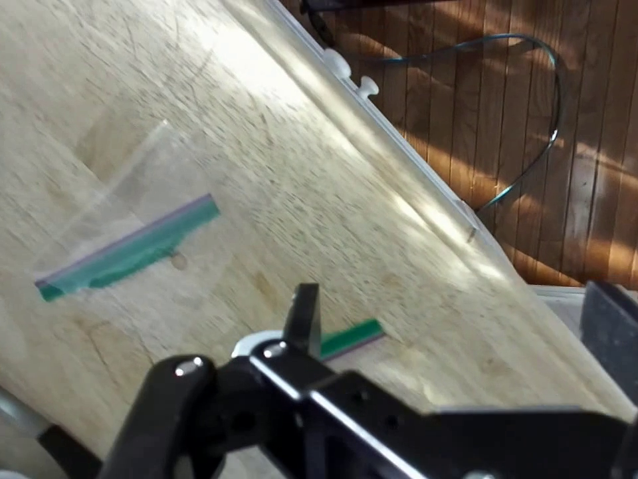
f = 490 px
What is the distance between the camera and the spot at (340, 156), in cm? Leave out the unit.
33.1
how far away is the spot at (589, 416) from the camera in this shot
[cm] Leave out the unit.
9.0
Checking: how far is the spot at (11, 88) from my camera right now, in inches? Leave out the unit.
14.6
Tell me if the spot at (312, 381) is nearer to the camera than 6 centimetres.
No.
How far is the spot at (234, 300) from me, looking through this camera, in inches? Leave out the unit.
14.7
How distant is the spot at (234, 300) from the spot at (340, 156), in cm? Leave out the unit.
13.6
